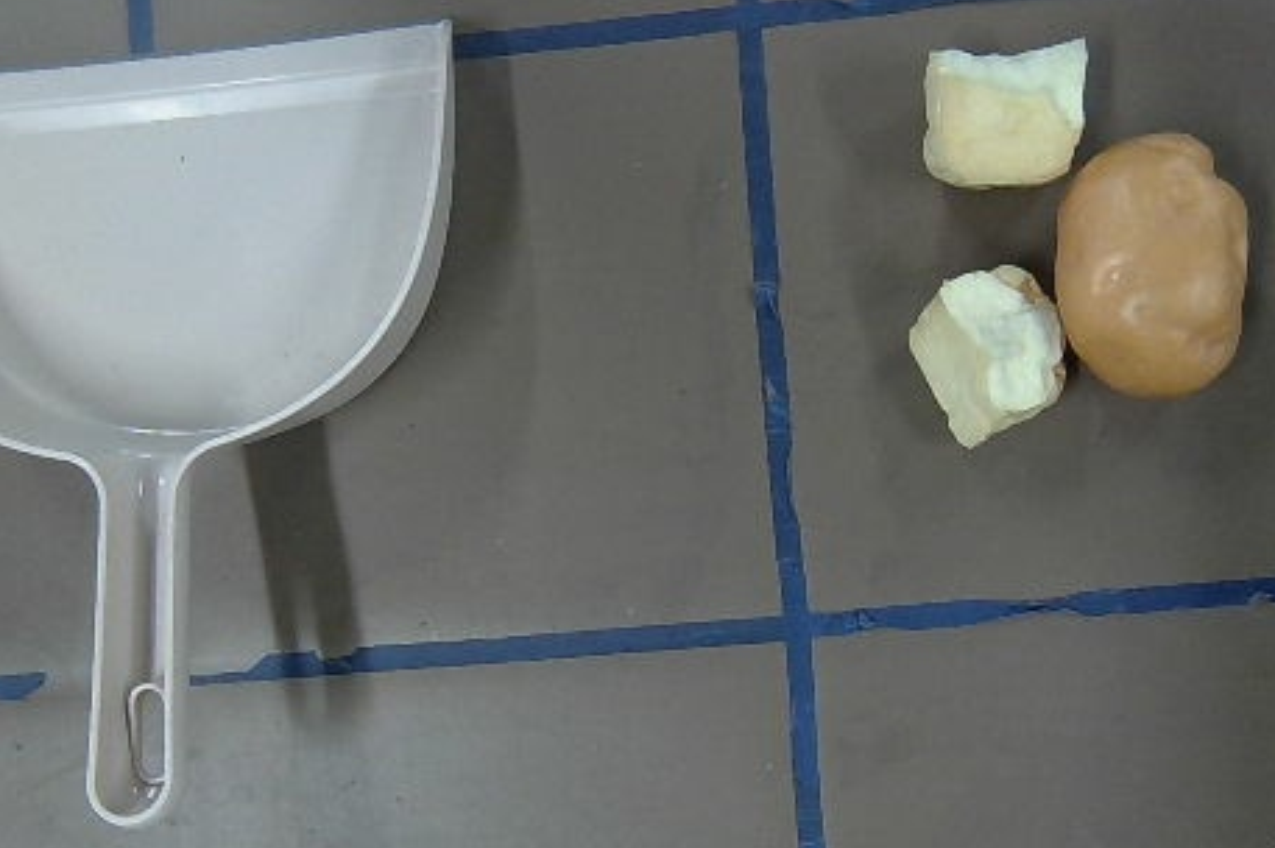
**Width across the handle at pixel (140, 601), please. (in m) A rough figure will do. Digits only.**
0.03

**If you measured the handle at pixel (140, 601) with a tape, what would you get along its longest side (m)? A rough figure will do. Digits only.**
0.13

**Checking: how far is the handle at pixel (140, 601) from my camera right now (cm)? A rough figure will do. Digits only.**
46

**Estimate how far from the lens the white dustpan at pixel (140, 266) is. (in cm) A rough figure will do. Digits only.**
51

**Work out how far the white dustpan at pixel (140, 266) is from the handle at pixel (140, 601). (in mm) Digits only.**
147

